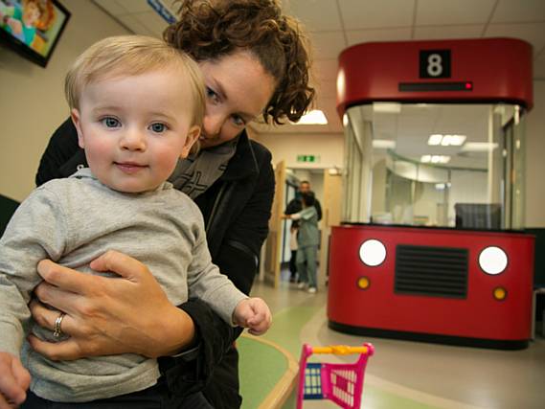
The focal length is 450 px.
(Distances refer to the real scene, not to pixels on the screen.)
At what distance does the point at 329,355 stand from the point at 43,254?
2.98 m

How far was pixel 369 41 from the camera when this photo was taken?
15.2 feet

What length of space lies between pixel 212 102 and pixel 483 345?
12.5 feet

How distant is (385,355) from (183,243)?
3064 millimetres

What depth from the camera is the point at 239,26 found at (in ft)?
3.43

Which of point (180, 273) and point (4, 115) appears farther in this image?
point (4, 115)

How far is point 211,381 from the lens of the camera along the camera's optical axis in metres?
1.07

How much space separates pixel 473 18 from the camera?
4.14m

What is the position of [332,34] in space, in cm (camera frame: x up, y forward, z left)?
(174, 463, -62)

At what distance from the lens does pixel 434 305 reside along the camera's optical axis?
398 centimetres

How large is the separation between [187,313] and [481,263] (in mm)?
3658

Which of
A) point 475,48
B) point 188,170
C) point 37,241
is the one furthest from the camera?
point 475,48

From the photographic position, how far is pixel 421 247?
13.2 ft

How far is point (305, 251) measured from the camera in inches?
276

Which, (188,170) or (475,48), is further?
(475,48)

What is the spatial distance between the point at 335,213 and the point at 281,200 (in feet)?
6.09

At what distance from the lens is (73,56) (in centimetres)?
414

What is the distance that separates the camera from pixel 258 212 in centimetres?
124

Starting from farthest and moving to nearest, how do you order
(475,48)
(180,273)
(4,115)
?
(475,48), (4,115), (180,273)

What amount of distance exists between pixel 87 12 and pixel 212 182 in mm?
3941

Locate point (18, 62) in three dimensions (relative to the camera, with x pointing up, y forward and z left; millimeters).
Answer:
(1120, 3573, 2005)

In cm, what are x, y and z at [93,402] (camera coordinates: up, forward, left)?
(-31, 71, 28)

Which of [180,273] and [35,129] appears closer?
[180,273]
